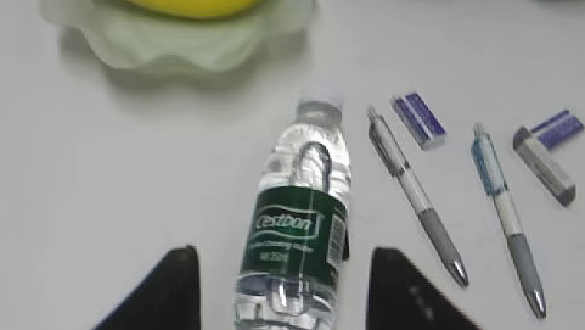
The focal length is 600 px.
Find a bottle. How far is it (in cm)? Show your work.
Location: (301, 227)
Endpoints: (253, 215), (347, 235)
Size in the image = √((347 - 253)² + (235 - 215)²) = 96 px
Actual size ≈ 5.8 cm
Depth = focal length × actual size / size in the image = 600 × 5.8 / 96 = 36.2 cm
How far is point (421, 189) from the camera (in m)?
0.422
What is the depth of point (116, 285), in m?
0.372
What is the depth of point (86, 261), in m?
0.379
